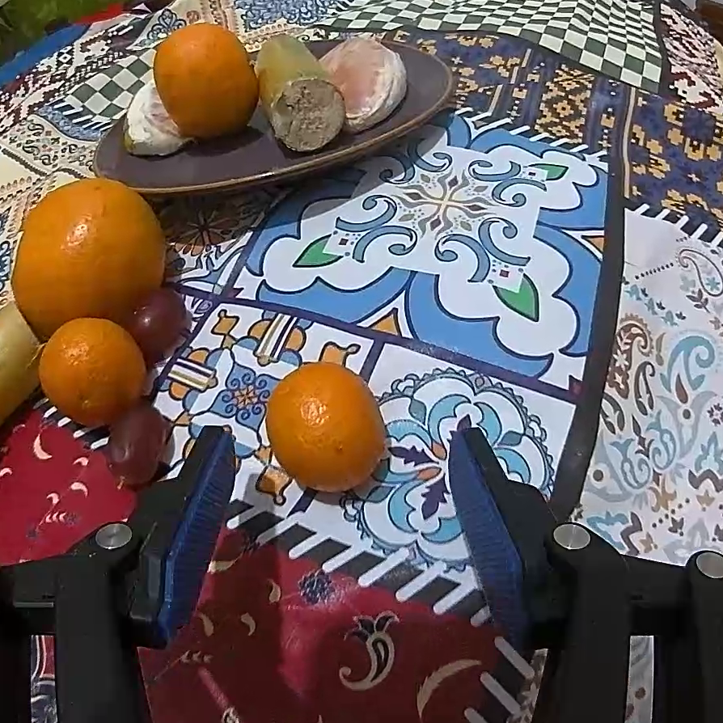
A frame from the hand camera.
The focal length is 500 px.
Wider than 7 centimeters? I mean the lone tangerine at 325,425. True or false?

false

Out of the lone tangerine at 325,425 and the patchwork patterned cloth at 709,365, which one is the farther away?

patchwork patterned cloth

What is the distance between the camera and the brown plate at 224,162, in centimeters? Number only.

23.1

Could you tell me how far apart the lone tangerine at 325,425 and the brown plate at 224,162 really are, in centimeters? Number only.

16.0

